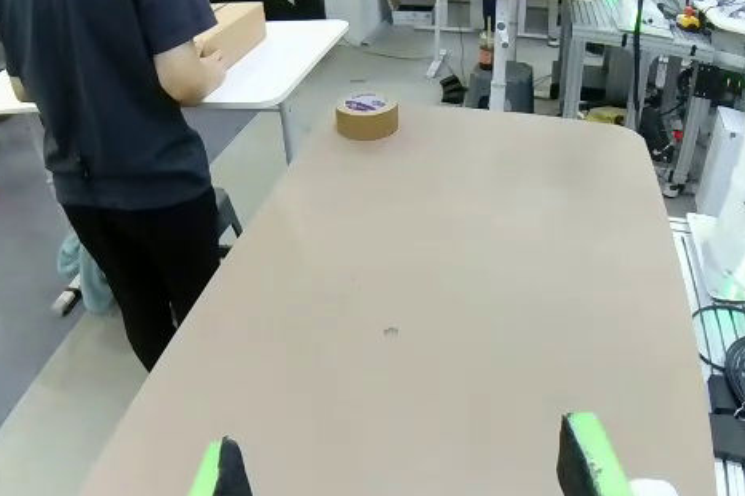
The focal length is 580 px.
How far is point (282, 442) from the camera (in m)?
0.530
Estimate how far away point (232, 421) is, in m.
0.551
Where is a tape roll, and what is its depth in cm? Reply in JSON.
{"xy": [368, 114], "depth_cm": 93.6}
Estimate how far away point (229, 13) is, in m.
1.355
